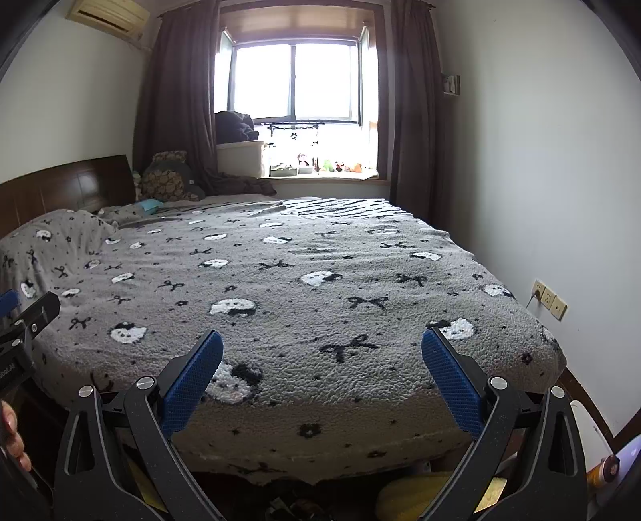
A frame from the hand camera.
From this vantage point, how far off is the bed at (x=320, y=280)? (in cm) Roughly 57 centimeters
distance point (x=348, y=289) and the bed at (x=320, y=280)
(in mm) Roughly 72 millimeters
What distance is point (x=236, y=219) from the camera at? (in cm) Roughly 108 centimeters
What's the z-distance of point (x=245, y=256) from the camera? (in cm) Roughly 70 centimeters
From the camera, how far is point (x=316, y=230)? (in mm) Roughly 908 millimeters
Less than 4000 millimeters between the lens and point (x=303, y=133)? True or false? True
